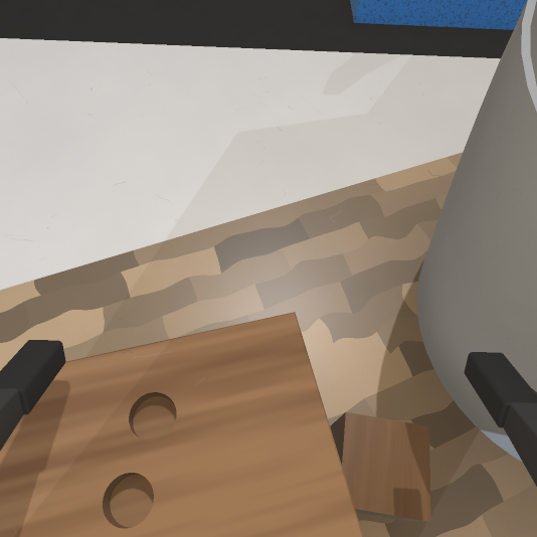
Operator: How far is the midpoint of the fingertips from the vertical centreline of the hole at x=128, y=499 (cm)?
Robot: approx. 4.7 cm
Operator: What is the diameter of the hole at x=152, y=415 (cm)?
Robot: approx. 1.3 cm
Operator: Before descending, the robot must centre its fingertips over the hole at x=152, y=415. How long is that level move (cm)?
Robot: approx. 3.2 cm
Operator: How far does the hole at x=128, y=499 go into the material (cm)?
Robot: approx. 0.8 cm
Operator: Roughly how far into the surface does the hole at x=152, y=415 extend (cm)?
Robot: approx. 0.6 cm
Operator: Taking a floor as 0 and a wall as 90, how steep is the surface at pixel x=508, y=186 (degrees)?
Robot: approx. 83°
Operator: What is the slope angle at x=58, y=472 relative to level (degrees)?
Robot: approx. 0°
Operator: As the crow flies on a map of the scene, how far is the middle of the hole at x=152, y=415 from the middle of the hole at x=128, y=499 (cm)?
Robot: approx. 2.1 cm
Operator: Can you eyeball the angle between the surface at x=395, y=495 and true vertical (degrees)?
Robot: approx. 90°
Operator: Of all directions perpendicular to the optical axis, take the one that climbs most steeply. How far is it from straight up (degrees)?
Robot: approx. 62°
